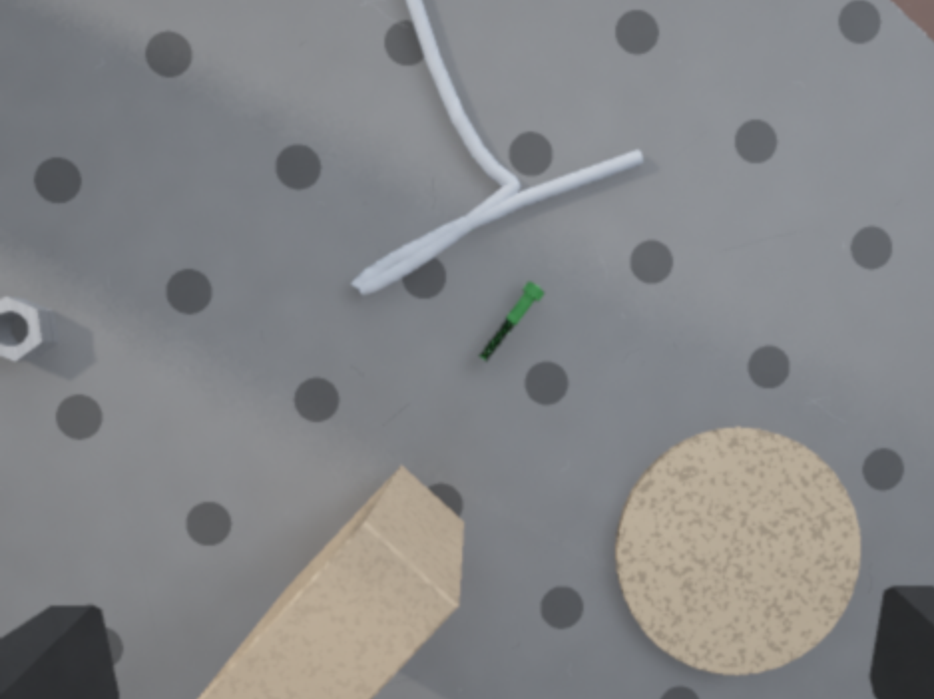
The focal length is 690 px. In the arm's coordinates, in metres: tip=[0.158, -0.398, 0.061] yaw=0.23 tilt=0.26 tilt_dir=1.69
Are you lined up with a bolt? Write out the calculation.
Bolt: at (512, 319)
Spot straight below the gripper: (483, 463)
Error right in the image ≈ 0.011 m
Error up in the image ≈ 0.053 m
Image right, in the arm's axes = (cos(yaw), sin(yaw)) = (cos(0.23), sin(0.23)) = (0.974, 0.228)
Image up, in the arm's axes = (-sin(yaw), cos(yaw)) = (-0.228, 0.974)
Move = error right · image right + error up · image up = 0.011 · (0.974, 0.228) + 0.053 · (-0.228, 0.974) = (-0.001, 0.054) m
Target = tip + move = (0.158, -0.398) + (-0.001, 0.054) = (0.157, -0.344) m
Distance to move = √((-0.001)² + 0.054²) = 0.054 m
Lined up (within 0.02 m)? 0.054 ≥ 0.02, so no
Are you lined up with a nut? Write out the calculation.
Nut: at (36, 323)
Spot straight below the gripper: (483, 463)
Error right in the image ≈ -0.152 m
Error up in the image ≈ 0.053 m
Image right, in the arm's axes = (cos(yaw), sin(yaw)) = (cos(0.23), sin(0.23)) = (0.974, 0.228)
Image up, in the arm's axes = (-sin(yaw), cos(yaw)) = (-0.228, 0.974)
Move = error right · image right + error up · image up = -0.152 · (0.974, 0.228) + 0.053 · (-0.228, 0.974) = (-0.160, 0.017) m
Target = tip + move = (0.158, -0.398) + (-0.160, 0.017) = (-0.002, -0.381) m
Distance to move = √((-0.160)² + 0.017²) = 0.161 m
Lined up (within 0.02 m)? 0.161 ≥ 0.02, so no
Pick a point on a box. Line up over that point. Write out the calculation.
Box: at (341, 626)
Spot straight below the gripper: (483, 463)
Error right in the image ≈ -0.036 m
Error up in the image ≈ -0.026 m
Image right, in the arm's axes = (cos(yaw), sin(yaw)) = (cos(0.23), sin(0.23)) = (0.974, 0.228)
Image up, in the arm's axes = (-sin(yaw), cos(yaw)) = (-0.228, 0.974)
Move = error right · image right + error up · image up = -0.036 · (0.974, 0.228) + (-0.026) · (-0.228, 0.974) = (-0.029, -0.034) m
Target = tip + move = (0.158, -0.398) + (-0.029, -0.034) = (0.129, -0.432) m
Distance to move = √((-0.029)² + (-0.034)²) = 0.045 m
Lined up already (within 0.02 m)? 0.045 ≥ 0.02, so no
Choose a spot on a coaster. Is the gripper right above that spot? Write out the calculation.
Coaster: at (737, 550)
Spot straight below the gripper: (483, 463)
Error right in the image ≈ 0.094 m
Error up in the image ≈ -0.034 m
Image right, in the arm's axes = (cos(yaw), sin(yaw)) = (cos(0.23), sin(0.23)) = (0.974, 0.228)
Image up, in the arm's axes = (-sin(yaw), cos(yaw)) = (-0.228, 0.974)
Move = error right · image right + error up · image up = 0.094 · (0.974, 0.228) + (-0.034) · (-0.228, 0.974) = (0.099, -0.012) m
Target = tip + move = (0.158, -0.398) + (0.099, -0.012) = (0.257, -0.410) m
Distance to move = √(0.099² + (-0.012)²) = 0.100 m
Lined up (within 0.02 m)? 0.100 ≥ 0.02, so no
